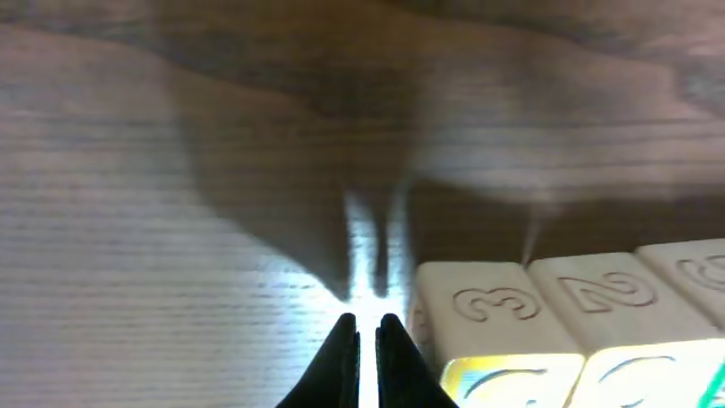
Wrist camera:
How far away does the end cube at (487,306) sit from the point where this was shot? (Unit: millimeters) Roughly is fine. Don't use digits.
Eighty-four millimetres.
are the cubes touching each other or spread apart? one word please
touching
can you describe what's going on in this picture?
a dark gripper tip pokes in from the bottom edge, over a brown wood-grain surface. a row of pale cubes with markings on them sits at the lower right, and there are shadows and a bright patch of glare on the wood. the view is a bit blurry.
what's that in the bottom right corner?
it's a row of off-white cubes with curvy markings on their faces.
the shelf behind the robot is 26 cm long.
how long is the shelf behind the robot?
the shelf is 26 cm long.
